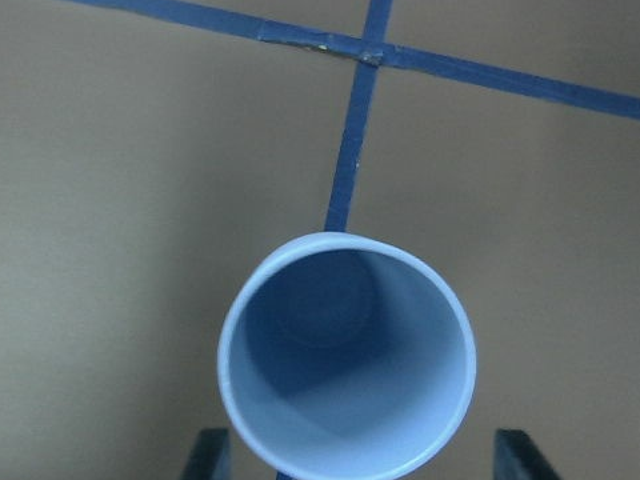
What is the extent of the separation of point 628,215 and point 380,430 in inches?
6.71

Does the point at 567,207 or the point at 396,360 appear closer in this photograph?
the point at 396,360

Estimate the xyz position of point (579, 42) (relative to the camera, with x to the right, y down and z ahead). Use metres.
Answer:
(0.120, -0.092, 0.287)

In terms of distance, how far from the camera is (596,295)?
302 millimetres

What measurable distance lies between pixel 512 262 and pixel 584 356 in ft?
0.199

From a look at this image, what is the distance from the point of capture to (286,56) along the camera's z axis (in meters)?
0.278

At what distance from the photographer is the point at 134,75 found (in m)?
0.274

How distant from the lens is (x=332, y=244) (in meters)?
0.208

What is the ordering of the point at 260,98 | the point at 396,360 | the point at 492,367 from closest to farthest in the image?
the point at 396,360, the point at 260,98, the point at 492,367

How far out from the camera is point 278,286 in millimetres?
288

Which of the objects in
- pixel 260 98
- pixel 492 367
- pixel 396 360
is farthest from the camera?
pixel 492 367

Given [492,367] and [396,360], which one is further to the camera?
[492,367]

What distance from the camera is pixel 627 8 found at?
11.28 inches

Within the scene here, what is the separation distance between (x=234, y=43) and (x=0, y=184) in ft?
0.402

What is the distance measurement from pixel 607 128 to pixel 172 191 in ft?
0.673

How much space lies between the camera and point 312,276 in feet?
0.949

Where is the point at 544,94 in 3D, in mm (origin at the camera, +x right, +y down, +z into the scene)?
(104, -68, 289)

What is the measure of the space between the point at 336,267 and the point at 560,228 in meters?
0.109

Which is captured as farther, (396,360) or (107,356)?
(107,356)

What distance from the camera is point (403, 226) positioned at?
29.1cm

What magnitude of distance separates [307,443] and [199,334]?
10.0cm

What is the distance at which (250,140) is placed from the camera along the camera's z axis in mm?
281

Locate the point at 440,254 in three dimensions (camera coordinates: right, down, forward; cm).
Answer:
(5.7, 0.7, 29.4)
